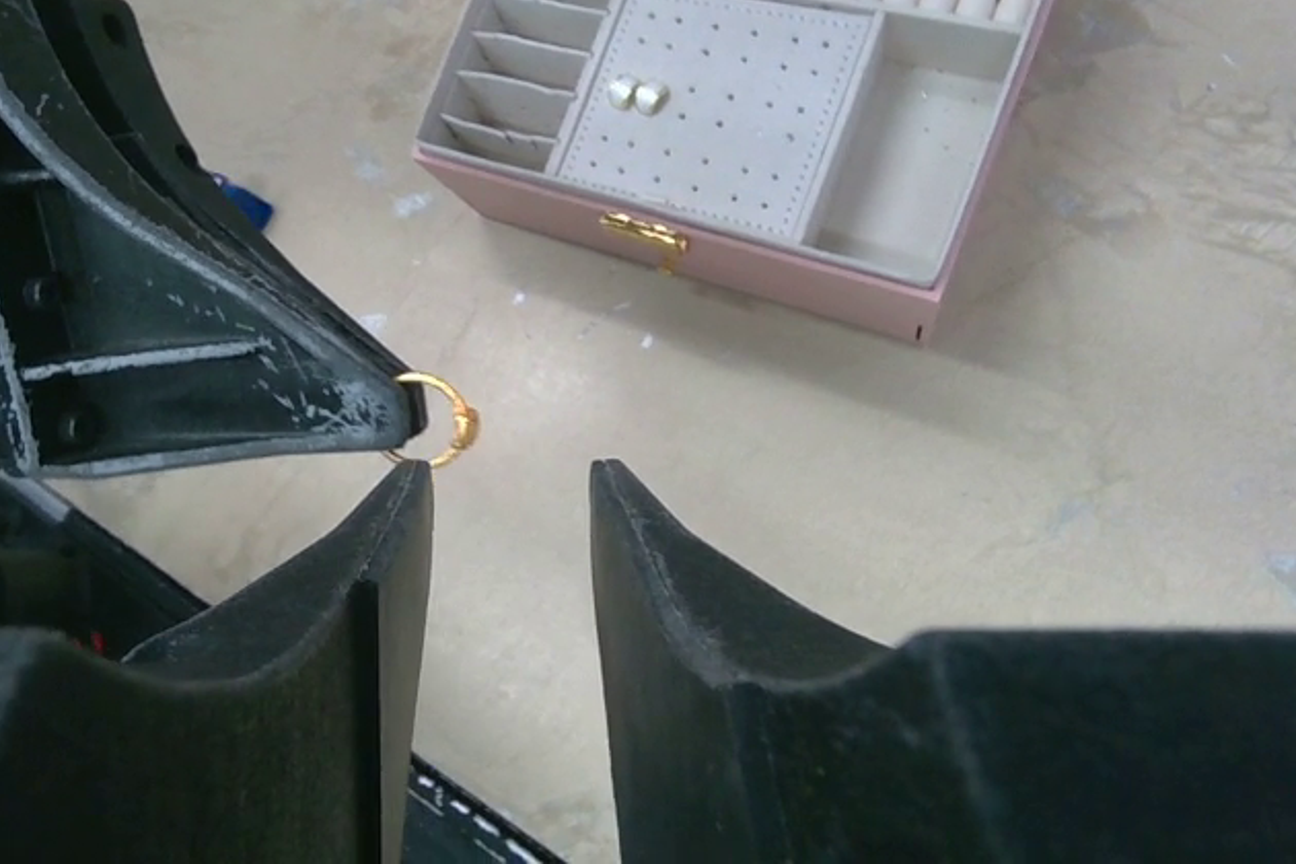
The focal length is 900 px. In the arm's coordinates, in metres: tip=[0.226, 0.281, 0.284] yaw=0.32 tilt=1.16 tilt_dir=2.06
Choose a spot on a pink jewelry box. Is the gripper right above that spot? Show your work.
Pink jewelry box: at (788, 184)
Where the gripper would land: (748, 551)
Gap right in the picture: about 0.036 m
Gap up in the picture: about 0.133 m
Picture right, in the arm's axes = (cos(yaw), sin(yaw)) = (cos(0.32), sin(0.32)) = (0.949, 0.315)
Picture up, in the arm's axes = (-sin(yaw), cos(yaw)) = (-0.315, 0.949)
Move = gap right * picture right + gap up * picture up = 0.036 * (0.949, 0.315) + 0.133 * (-0.315, 0.949) = (-0.008, 0.138) m
Target = tip + move = (0.226, 0.281) + (-0.008, 0.138) = (0.218, 0.419) m
Distance to move = sqrt((-0.008)^2 + 0.138^2) = 0.138 m
Lined up (within 0.02 m)? 0.138 >= 0.02, so no
